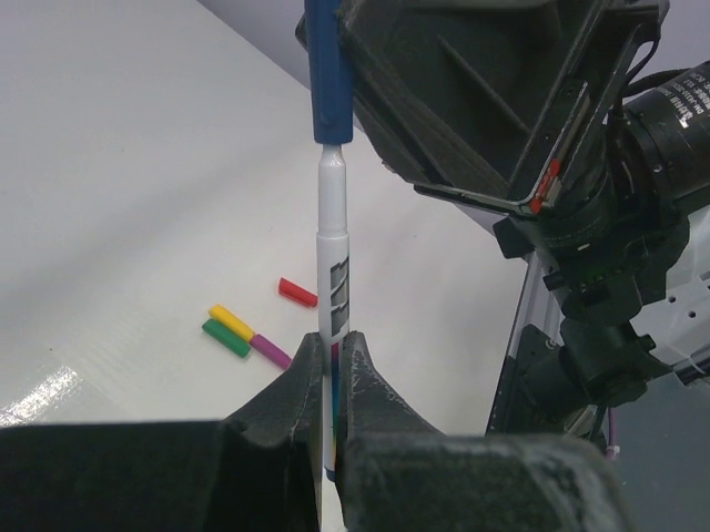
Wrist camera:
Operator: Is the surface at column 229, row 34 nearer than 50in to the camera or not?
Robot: Yes.
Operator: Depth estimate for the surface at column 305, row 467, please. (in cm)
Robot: About 6.7cm from the camera.
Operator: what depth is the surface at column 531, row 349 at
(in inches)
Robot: About 20.7in from the camera.
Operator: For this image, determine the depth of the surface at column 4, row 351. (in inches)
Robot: About 10.7in from the camera.
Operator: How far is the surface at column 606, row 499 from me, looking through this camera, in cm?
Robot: Close to 3.1cm.
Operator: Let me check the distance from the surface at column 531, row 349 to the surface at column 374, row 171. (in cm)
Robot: 32.1cm or so.
